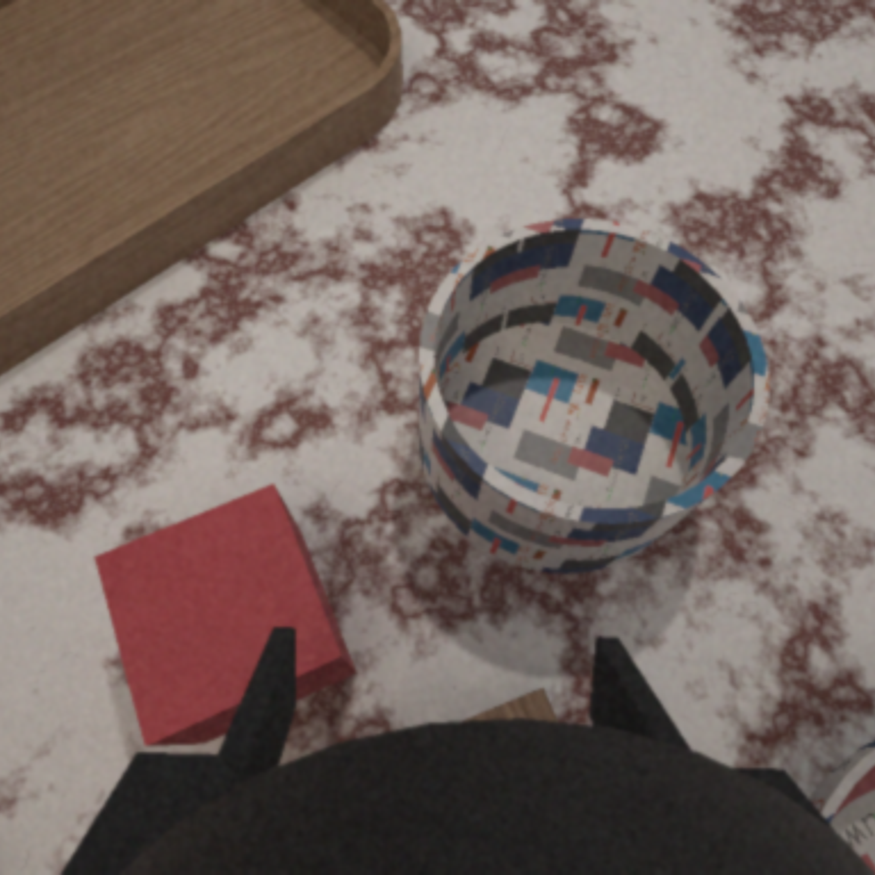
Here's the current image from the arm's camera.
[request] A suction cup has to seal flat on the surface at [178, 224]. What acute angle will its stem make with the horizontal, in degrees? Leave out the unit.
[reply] 1
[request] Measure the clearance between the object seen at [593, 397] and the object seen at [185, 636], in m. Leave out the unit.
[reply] 0.051
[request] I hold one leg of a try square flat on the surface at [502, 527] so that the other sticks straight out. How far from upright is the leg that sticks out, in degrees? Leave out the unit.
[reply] 90
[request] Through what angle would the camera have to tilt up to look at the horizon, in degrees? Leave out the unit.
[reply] 67
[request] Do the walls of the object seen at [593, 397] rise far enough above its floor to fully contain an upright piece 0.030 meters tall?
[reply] Yes
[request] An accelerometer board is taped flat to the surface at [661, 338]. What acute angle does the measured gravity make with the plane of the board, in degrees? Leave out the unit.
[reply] 0
